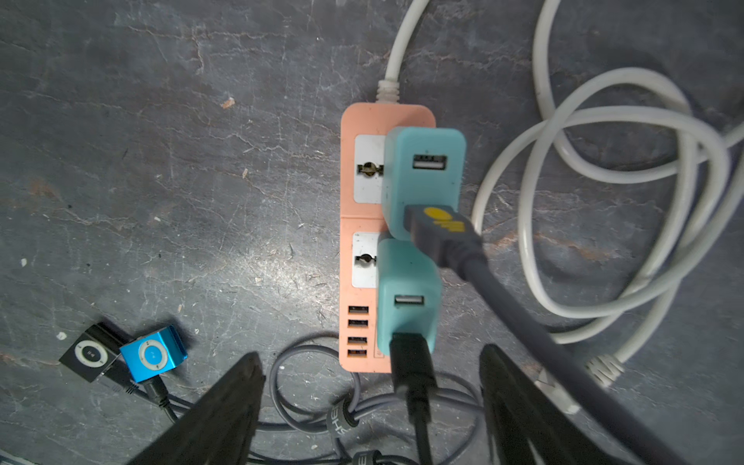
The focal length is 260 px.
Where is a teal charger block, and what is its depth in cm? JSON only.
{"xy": [409, 281], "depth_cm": 10.7}
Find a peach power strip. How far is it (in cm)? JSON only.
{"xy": [368, 120], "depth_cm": 13.2}
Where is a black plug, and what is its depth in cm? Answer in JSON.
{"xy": [414, 381], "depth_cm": 9.4}
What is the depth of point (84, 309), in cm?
19.7
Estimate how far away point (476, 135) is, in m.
0.162
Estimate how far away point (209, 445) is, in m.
0.068
